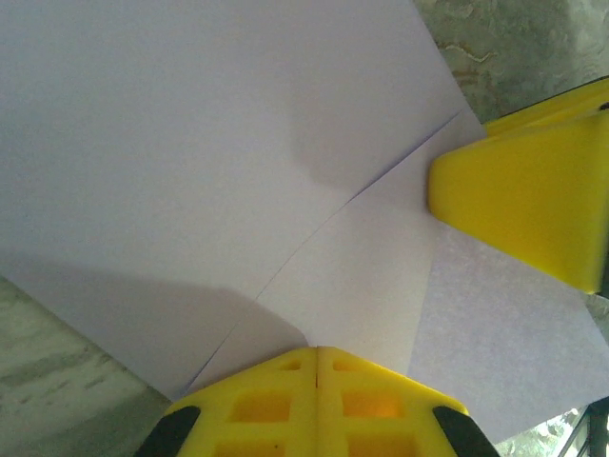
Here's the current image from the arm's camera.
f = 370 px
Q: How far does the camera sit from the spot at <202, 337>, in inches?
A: Roughly 3.0 in
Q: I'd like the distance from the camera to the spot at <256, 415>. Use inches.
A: Roughly 2.9 in
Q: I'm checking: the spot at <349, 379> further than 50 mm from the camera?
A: Yes
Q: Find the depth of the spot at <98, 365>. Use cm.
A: Roughly 6.5 cm
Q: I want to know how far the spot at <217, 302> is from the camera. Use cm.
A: Roughly 7.6 cm
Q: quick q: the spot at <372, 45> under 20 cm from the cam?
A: Yes
